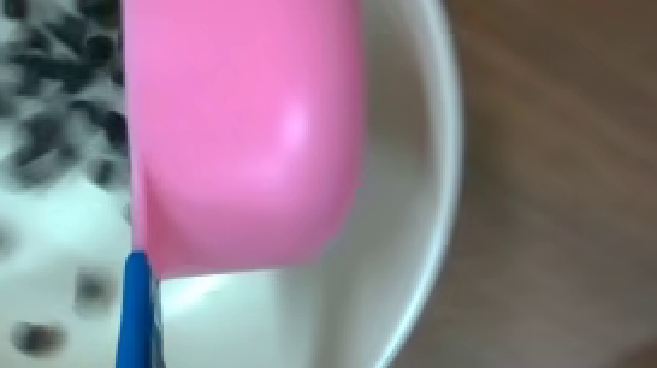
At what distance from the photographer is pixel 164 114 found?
11.0cm

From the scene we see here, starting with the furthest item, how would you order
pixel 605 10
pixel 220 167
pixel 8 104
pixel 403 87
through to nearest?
1. pixel 605 10
2. pixel 8 104
3. pixel 403 87
4. pixel 220 167

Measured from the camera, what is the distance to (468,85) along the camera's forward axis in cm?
27.2

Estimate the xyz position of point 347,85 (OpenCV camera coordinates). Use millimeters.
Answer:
(2, -14, 116)

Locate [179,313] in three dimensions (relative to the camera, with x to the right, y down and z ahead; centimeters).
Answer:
(-4.3, 3.7, 22.1)

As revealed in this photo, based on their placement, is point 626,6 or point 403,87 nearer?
point 403,87

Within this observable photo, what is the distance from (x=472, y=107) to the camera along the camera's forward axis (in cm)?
27.3

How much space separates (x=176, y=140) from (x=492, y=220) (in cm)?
18.7

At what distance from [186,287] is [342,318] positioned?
0.06 m

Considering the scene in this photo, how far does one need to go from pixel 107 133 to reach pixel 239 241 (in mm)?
105

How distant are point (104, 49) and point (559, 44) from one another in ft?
0.50

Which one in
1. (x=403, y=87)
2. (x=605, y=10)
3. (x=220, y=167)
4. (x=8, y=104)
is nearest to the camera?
(x=220, y=167)

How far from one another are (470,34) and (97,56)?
126 mm

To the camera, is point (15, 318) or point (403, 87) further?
point (15, 318)

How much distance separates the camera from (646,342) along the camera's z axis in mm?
299

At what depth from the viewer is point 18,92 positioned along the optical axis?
20.6cm

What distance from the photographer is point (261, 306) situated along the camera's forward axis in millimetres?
212

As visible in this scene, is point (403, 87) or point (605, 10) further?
point (605, 10)

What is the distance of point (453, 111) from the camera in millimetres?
163

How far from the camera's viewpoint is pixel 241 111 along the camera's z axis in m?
0.11

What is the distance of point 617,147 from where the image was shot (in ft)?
0.94

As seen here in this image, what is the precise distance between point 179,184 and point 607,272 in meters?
0.21

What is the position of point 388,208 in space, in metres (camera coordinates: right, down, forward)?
(0.012, 0.005, 0.185)
